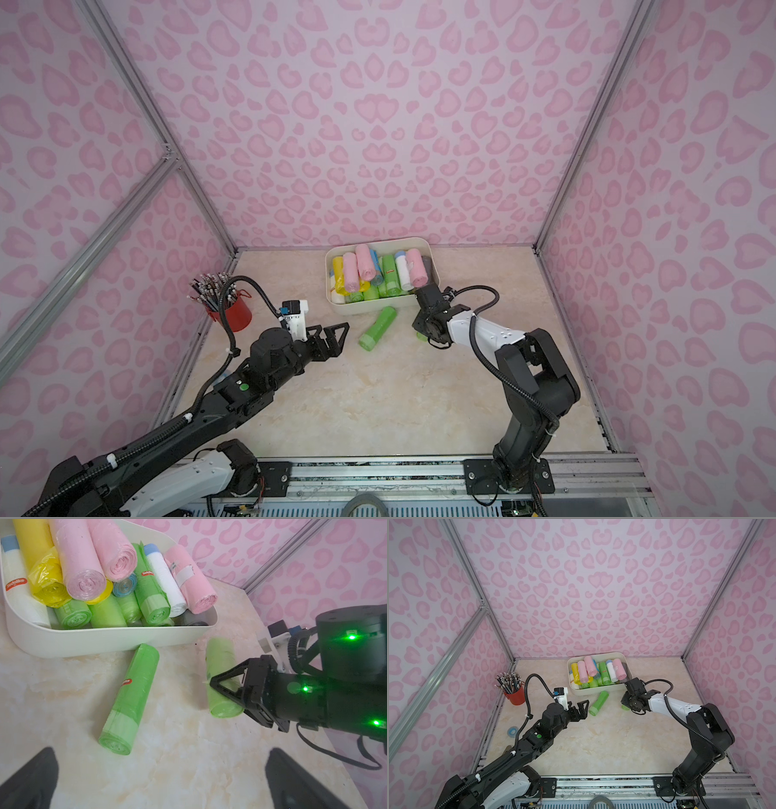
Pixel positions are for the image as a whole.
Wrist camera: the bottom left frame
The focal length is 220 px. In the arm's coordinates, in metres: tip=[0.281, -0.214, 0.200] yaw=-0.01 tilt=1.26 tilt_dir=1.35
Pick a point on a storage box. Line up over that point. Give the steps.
Storage box: pixel (93, 641)
Going straight down, the gripper lands at: (61, 805)
Error right in the image ≈ -0.018 m, ignoring height (the point only appears right of the landing spot because of the viewpoint)
Error up in the image ≈ 0.157 m
Image right, in the arm's axes = (cos(yaw), sin(yaw)) = (cos(-0.01), sin(-0.01)) = (1.000, -0.010)
Image up, in the arm's axes = (-sin(yaw), cos(yaw)) = (0.010, 1.000)
Move = error right × image right + error up × image up = -0.018 × (1.000, -0.010) + 0.157 × (0.010, 1.000) = (-0.016, 0.157) m
Goal = tip + move = (0.281, -0.214) + (-0.016, 0.157) = (0.265, -0.057) m
Distance to move = √((-0.016)² + 0.157²) = 0.158 m
Lined up before the move (within 0.02 m)? 0.158 ≥ 0.02, so no
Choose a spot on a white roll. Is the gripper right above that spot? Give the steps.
White roll: pixel (20, 592)
Going straight down, the gripper lands at: (61, 805)
Error right in the image ≈ -0.117 m
Error up in the image ≈ 0.194 m
Image right, in the arm's axes = (cos(yaw), sin(yaw)) = (cos(-0.01), sin(-0.01)) = (1.000, -0.010)
Image up, in the arm's axes = (-sin(yaw), cos(yaw)) = (0.010, 1.000)
Move = error right × image right + error up × image up = -0.117 × (1.000, -0.010) + 0.194 × (0.010, 1.000) = (-0.115, 0.195) m
Goal = tip + move = (0.281, -0.214) + (-0.115, 0.195) = (0.166, -0.019) m
Distance to move = √((-0.115)² + 0.195²) = 0.226 m
Lined up (within 0.02 m)? 0.226 ≥ 0.02, so no
